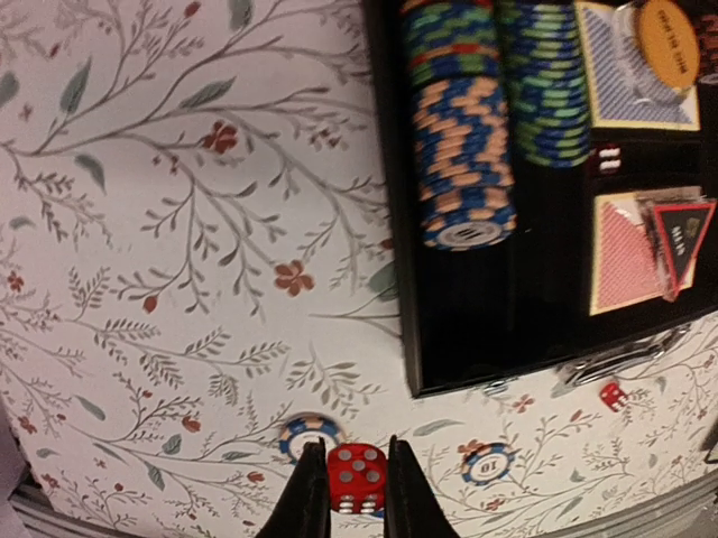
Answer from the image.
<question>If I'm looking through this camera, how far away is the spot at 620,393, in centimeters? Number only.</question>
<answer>22.7</answer>
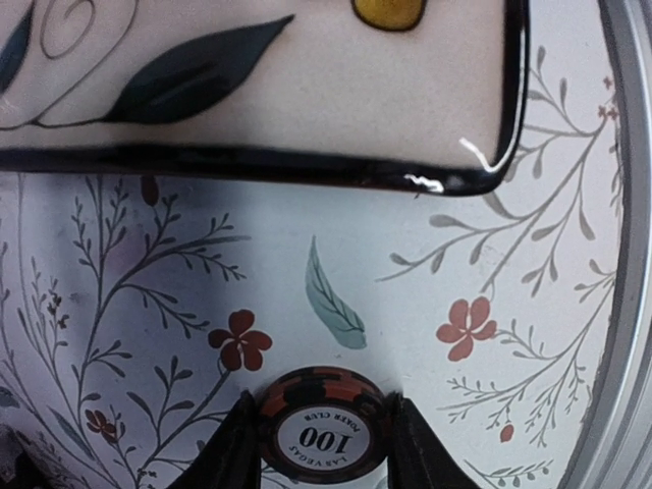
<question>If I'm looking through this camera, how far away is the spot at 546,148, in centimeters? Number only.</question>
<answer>8.0</answer>
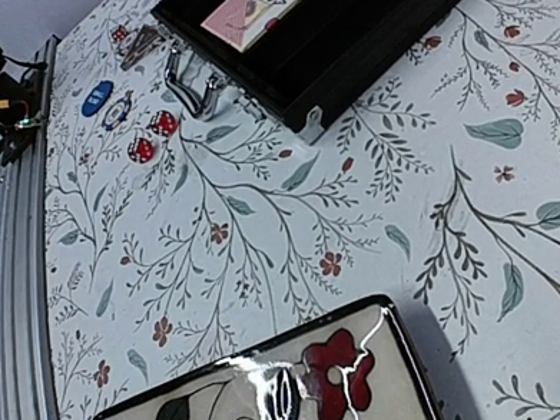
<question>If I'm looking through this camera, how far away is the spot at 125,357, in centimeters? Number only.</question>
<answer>31.1</answer>
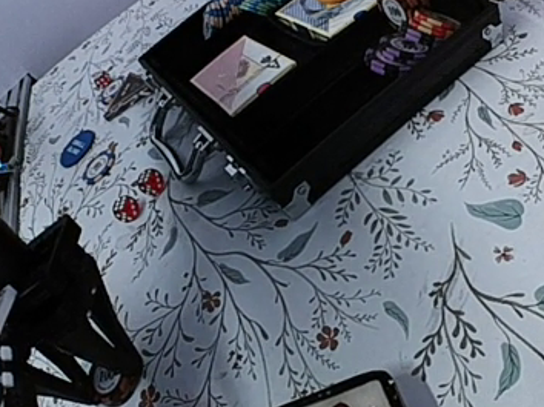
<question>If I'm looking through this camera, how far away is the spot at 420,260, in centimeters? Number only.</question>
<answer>27.1</answer>
